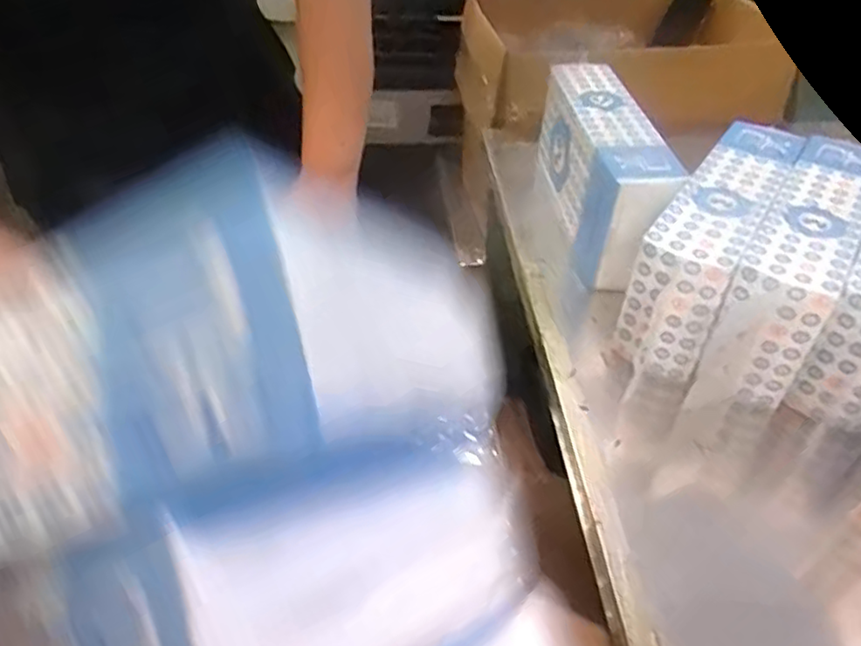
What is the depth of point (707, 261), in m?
0.711
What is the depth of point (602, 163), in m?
0.823
